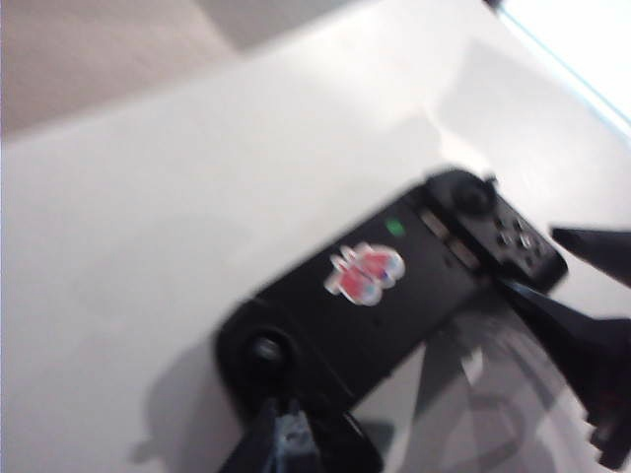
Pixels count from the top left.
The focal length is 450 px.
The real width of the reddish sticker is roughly 3.8 cm.
